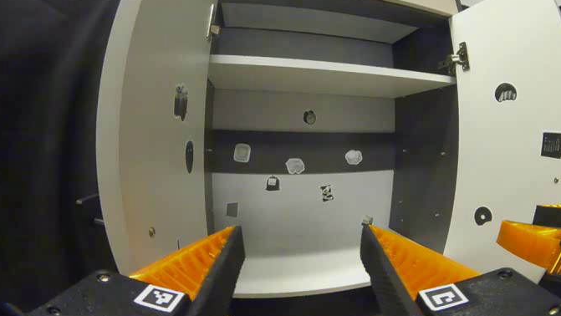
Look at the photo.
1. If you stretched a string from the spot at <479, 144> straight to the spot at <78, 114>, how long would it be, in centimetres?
Around 96 cm, point to point.
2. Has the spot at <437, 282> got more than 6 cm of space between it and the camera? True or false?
True.
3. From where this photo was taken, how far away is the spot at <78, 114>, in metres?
About 0.60 m from the camera.
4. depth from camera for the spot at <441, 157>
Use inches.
Roughly 19 in.
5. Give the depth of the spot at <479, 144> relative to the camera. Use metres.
Estimated at 0.37 m.
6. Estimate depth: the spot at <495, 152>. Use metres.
Close to 0.33 m.
